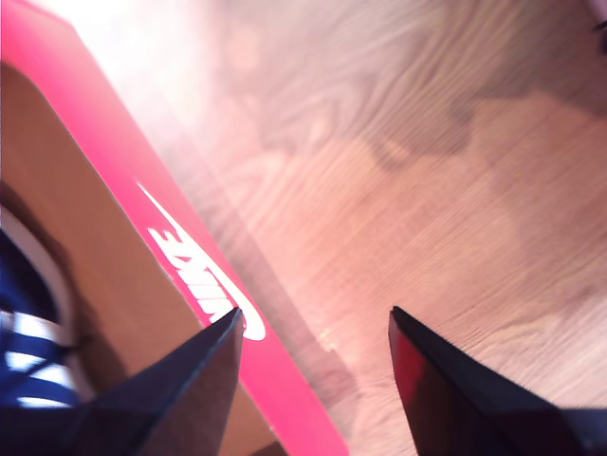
Determine whether the striped blue shoe at (24,351) is positioned farther from the camera than the surface at (244,418). Write 1 for yes and 0 for no. -> 0
I'd like the distance from the camera to the surface at (141,60). -> 29 centimeters
the depth at the surface at (175,80)? -> 29 centimeters
